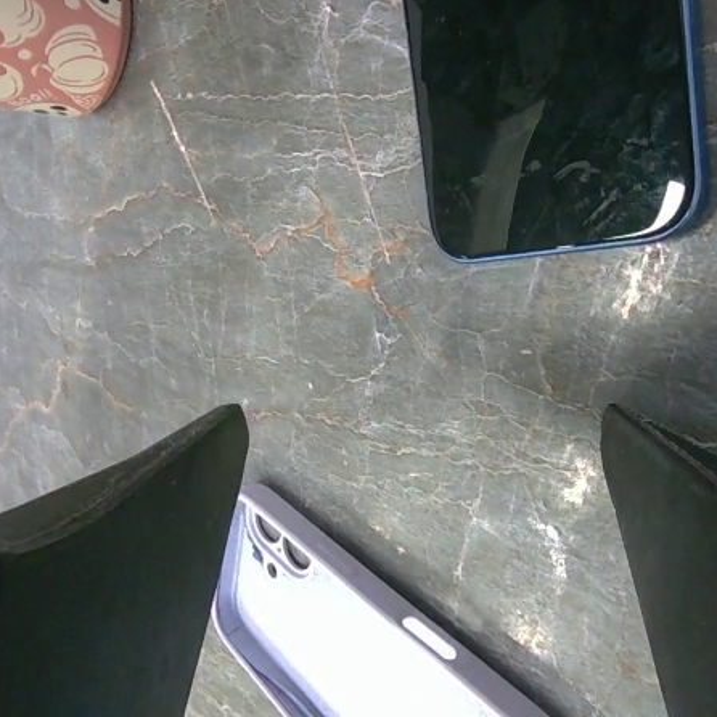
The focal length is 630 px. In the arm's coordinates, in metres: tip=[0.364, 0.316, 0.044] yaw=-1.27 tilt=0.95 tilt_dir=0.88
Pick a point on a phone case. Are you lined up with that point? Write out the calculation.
Phone case: pixel (348, 637)
Going straight down, the gripper lands at: (493, 397)
Gap right in the picture ≈ -0.062 m
Gap up in the picture ≈ -0.096 m
Picture right, in the arm's axes = (cos(yaw), sin(yaw)) = (cos(-1.27), sin(-1.27)) = (0.296, -0.955)
Picture up, in the arm's axes = (-sin(yaw), cos(yaw)) = (0.955, 0.296)
Move = gap right × picture right + gap up × picture up = -0.062 × (0.296, -0.955) + (-0.096) × (0.955, 0.296) = (-0.110, 0.031) m
New position = tip + move = (0.364, 0.316) + (-0.110, 0.031) = (0.254, 0.347) m
Length of the move = √((-0.110)² + 0.031²) = 0.114 m
Lined up (within 0.02 m)? 0.114 ≥ 0.02, so no
